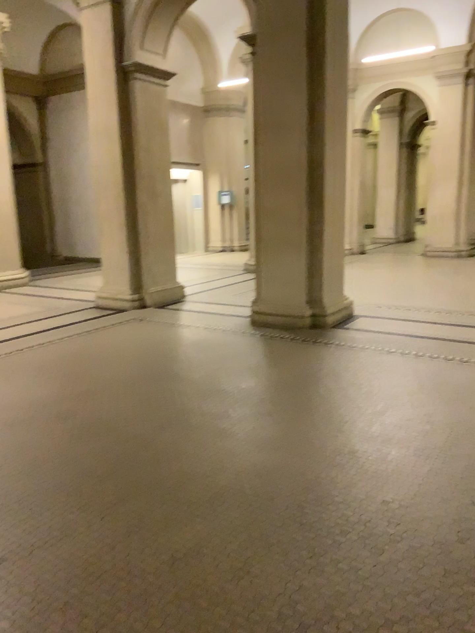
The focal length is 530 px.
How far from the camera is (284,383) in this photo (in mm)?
4113

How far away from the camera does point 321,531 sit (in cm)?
223

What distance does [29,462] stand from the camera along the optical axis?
9.57 feet

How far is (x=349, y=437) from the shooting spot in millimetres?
3139

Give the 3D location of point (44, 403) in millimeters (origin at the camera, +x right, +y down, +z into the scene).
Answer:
(-1383, 674, 3797)

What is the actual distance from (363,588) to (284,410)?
171 cm

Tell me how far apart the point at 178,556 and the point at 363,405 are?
6.29 ft

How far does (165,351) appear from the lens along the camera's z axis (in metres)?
4.96

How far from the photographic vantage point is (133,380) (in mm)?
4211

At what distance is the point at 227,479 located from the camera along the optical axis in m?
2.68

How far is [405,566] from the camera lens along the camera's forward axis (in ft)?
6.60

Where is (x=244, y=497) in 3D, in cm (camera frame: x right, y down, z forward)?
(4, 90, 252)

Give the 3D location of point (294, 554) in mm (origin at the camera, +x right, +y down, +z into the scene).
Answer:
(231, 974, 2098)

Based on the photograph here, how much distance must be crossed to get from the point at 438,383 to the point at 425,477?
4.92 feet

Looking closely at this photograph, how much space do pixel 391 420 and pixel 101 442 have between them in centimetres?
181

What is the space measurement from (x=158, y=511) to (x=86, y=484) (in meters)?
0.47

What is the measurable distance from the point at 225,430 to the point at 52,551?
1.34 m

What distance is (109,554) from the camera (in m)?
2.13
